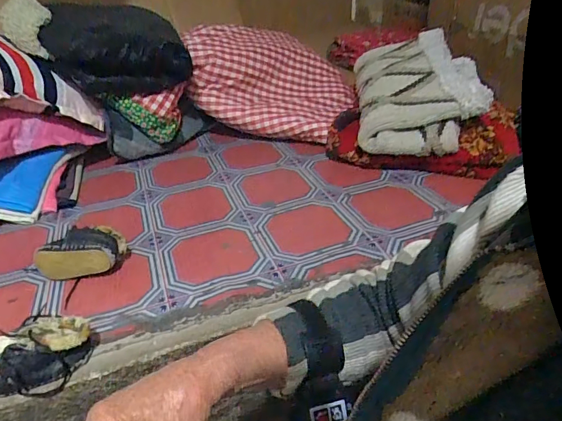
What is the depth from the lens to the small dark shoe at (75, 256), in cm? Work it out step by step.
Opposite edges: (33, 261), (127, 243)
Physical span across the line of sight ≈ 14.6 cm
Span in pixels = √((127 − 33)² + (261 − 243)²) = 96 px
Focal length ≈ 410 px
Depth = focal length × physical span / span in pixels = 410 × 14.6 / 96 = 62.4 cm
